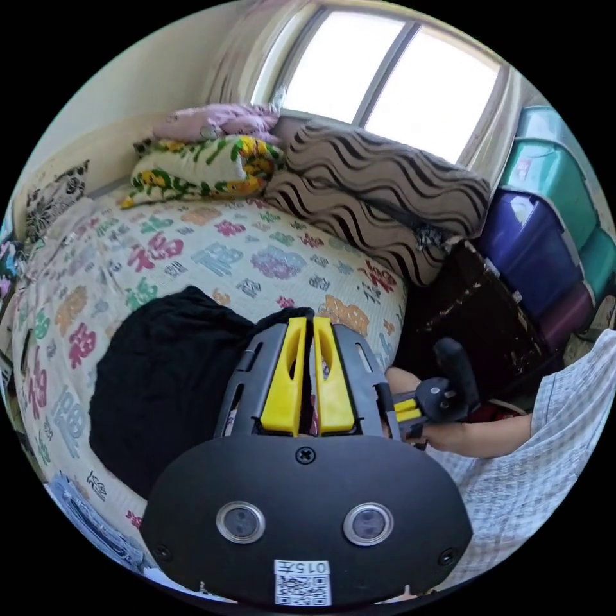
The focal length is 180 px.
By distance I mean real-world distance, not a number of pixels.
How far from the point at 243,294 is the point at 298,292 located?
180 mm

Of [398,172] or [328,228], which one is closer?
[398,172]

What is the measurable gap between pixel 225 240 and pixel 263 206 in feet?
1.524

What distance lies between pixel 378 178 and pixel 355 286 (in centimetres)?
57.1

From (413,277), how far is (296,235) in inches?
25.82

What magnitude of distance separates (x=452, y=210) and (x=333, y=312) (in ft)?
2.539

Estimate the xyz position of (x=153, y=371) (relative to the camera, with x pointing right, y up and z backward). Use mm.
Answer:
(-369, -131, -312)

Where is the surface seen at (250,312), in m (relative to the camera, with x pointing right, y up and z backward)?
(-0.172, 0.007, -0.498)

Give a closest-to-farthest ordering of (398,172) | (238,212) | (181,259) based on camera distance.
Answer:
(181,259) < (398,172) < (238,212)

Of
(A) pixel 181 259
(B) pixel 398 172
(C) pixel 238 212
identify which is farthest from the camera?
(C) pixel 238 212

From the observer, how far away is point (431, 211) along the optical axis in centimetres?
67.6

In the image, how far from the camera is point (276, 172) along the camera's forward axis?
90.9cm

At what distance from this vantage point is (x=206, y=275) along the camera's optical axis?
52.2 cm

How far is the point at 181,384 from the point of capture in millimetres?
326

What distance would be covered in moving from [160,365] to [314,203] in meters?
0.992

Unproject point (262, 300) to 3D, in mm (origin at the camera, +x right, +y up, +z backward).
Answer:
(-147, 44, -536)

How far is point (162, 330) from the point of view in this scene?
36.5 cm

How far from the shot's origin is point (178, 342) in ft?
1.214

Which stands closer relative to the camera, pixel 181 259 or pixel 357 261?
pixel 181 259

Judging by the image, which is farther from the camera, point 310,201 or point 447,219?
point 310,201

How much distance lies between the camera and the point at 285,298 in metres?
0.570

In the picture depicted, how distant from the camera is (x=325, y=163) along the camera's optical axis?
75.8 centimetres

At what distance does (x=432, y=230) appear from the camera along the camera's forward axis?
0.760 m
